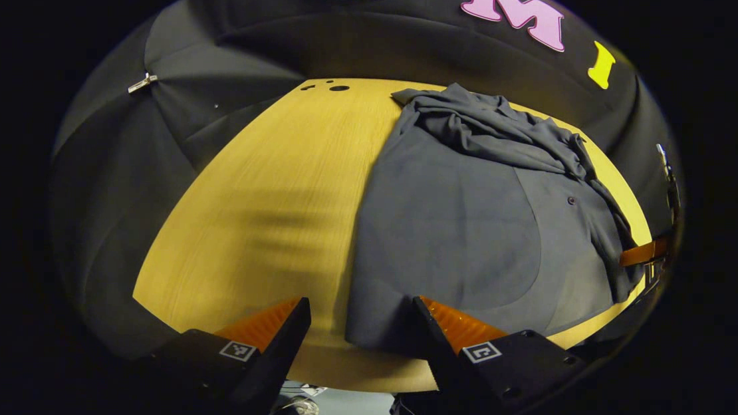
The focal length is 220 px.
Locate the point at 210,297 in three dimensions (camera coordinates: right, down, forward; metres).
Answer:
(-0.142, 0.093, 0.136)

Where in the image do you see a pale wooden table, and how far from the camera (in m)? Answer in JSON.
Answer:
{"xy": [256, 189], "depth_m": 0.225}

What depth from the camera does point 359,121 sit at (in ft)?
1.119

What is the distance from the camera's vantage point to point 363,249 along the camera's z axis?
0.175 metres

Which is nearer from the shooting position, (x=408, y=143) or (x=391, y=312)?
(x=391, y=312)

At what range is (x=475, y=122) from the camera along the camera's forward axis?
0.918 feet

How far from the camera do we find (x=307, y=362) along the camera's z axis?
112 millimetres

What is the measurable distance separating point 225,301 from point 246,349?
0.106 meters

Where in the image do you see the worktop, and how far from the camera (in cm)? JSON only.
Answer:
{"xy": [256, 216], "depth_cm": 19.9}

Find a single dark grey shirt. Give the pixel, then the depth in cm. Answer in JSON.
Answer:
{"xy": [463, 223], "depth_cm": 19.5}

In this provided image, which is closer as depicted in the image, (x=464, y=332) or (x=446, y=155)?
(x=464, y=332)

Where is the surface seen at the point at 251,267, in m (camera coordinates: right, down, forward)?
(-0.103, 0.061, 0.161)

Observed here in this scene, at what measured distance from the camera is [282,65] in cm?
48.9

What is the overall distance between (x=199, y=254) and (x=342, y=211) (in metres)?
0.161

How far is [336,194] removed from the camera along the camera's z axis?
0.726ft

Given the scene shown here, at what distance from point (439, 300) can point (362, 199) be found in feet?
0.432

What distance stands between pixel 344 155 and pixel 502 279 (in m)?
0.241

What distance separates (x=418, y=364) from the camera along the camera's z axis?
0.112m

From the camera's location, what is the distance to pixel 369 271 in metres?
0.161

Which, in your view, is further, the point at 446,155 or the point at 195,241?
the point at 446,155
